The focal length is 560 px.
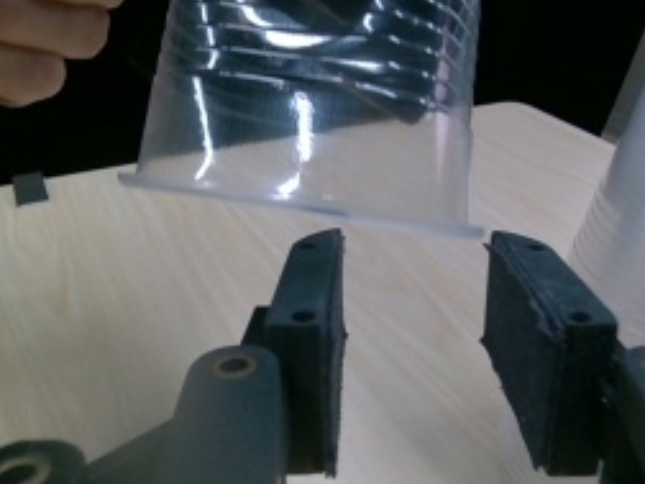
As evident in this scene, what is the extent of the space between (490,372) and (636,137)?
161 millimetres

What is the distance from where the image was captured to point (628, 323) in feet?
0.557

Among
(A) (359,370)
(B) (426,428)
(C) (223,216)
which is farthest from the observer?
(C) (223,216)

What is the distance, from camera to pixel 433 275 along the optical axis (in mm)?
360

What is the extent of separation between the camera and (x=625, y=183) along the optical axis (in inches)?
6.60

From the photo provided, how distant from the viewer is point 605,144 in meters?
0.561

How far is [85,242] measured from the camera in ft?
1.252

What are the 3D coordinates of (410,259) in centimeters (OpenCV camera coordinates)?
(6.0, 1.2, 37.5)

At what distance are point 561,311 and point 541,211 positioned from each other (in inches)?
15.34

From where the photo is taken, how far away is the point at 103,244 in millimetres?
380

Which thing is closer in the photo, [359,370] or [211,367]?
[211,367]

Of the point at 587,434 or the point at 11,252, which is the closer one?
the point at 587,434

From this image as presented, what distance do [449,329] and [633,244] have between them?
0.161 metres

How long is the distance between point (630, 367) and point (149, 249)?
1.129 ft

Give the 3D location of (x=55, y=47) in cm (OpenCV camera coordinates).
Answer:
(-8.5, -6.2, 18.5)

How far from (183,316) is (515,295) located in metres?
0.260

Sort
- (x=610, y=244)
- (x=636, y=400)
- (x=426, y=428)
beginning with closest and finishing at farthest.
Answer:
(x=636, y=400) < (x=610, y=244) < (x=426, y=428)

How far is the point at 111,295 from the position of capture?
13.20 inches

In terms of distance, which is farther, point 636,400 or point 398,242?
point 398,242

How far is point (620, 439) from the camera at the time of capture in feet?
0.231

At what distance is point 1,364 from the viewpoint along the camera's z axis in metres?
0.288

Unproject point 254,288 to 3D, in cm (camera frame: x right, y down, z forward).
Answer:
(-4.0, 2.8, 34.4)

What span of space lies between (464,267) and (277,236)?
130 millimetres
